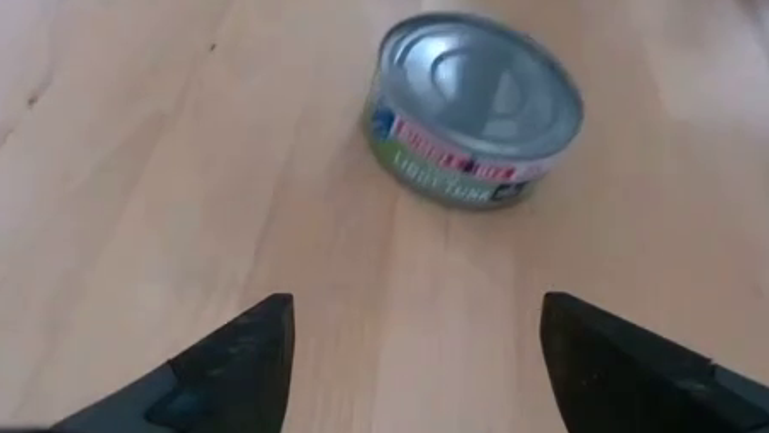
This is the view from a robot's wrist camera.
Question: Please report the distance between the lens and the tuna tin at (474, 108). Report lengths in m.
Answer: 0.213 metres.

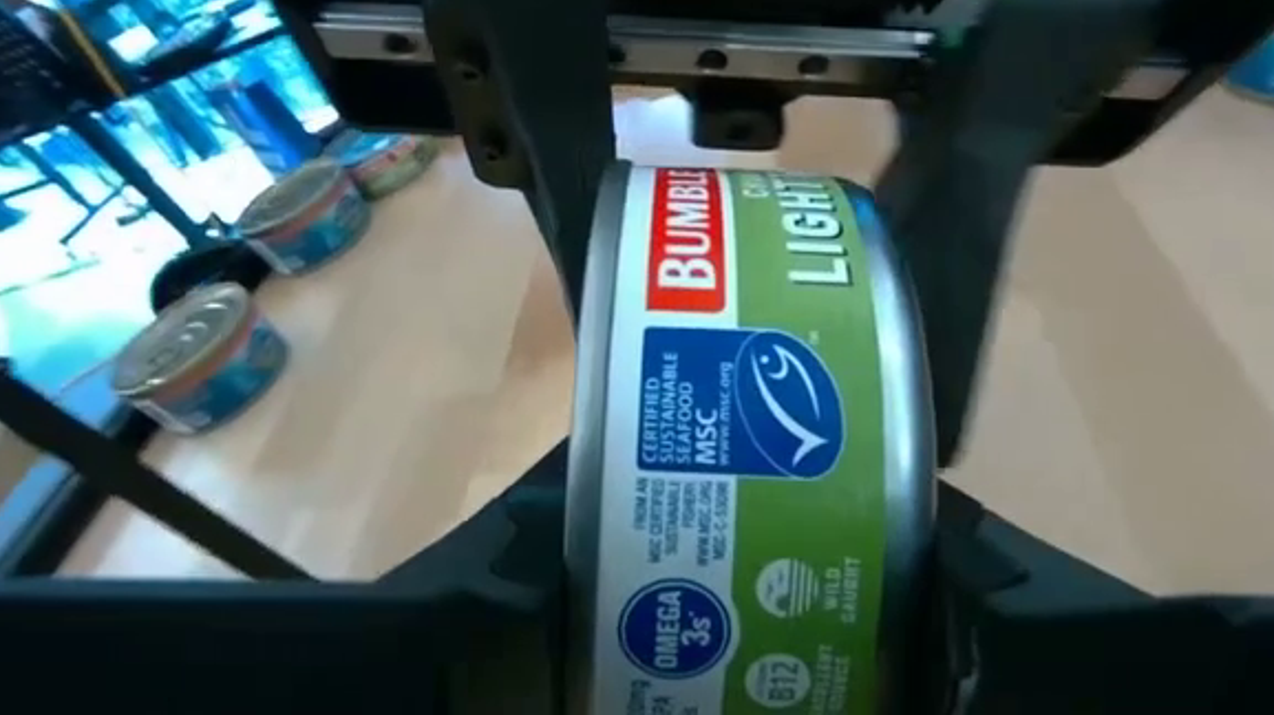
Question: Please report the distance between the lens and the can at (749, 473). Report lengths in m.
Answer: 0.066 metres.

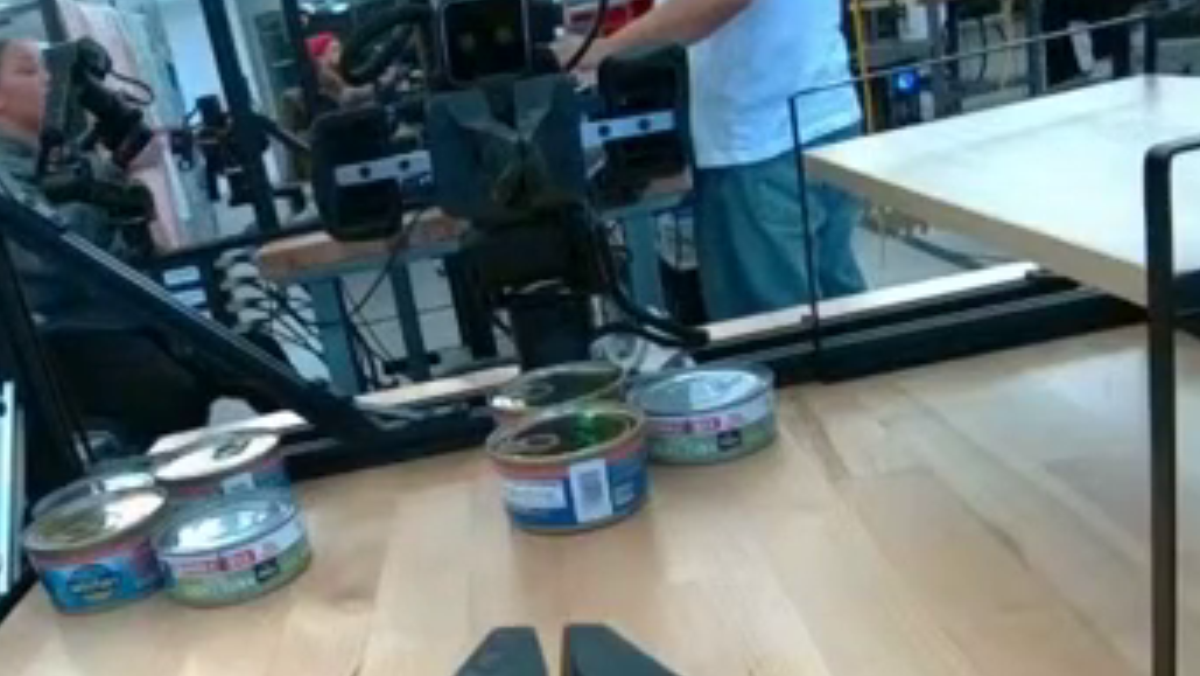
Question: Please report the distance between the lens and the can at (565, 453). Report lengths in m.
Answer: 0.553 metres.

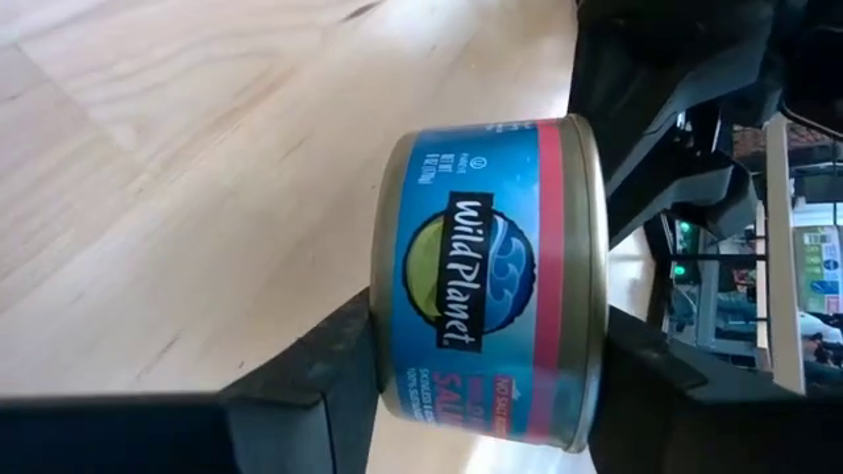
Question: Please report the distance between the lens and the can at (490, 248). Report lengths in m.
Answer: 0.082 metres.

